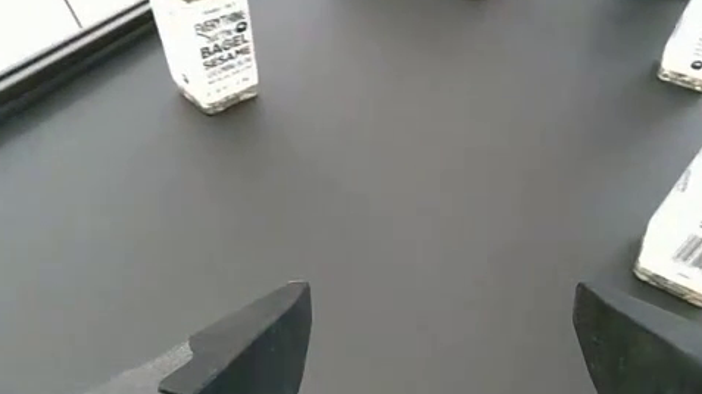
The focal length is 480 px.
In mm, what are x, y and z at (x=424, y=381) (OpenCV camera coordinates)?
(32, 80, 200)

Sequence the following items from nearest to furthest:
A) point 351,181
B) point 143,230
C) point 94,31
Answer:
point 143,230, point 351,181, point 94,31

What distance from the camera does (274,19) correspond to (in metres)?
0.416

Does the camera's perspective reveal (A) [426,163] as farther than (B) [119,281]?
Yes

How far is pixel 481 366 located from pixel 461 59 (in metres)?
0.260

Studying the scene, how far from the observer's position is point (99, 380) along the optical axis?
0.202m

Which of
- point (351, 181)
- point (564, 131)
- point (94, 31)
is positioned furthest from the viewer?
point (94, 31)

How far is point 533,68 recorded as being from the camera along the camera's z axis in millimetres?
378

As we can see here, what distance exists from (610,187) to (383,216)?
14.6 centimetres

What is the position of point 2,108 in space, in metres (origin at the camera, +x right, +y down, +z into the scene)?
(-0.214, -0.054, 0.318)

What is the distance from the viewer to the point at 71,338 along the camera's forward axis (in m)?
0.215

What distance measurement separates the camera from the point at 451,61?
381mm

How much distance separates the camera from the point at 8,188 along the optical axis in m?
0.277

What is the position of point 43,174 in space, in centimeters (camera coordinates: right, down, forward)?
(-17.2, -1.2, 28.6)

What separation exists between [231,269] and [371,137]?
12.7 cm

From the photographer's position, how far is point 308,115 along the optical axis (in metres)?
0.328

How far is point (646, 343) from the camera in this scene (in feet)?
0.239

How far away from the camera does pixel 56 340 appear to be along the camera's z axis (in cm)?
21.5

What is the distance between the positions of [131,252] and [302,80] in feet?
0.569

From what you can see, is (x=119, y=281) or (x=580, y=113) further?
(x=580, y=113)

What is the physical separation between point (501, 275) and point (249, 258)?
129 mm

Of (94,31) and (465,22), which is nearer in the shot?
(94,31)
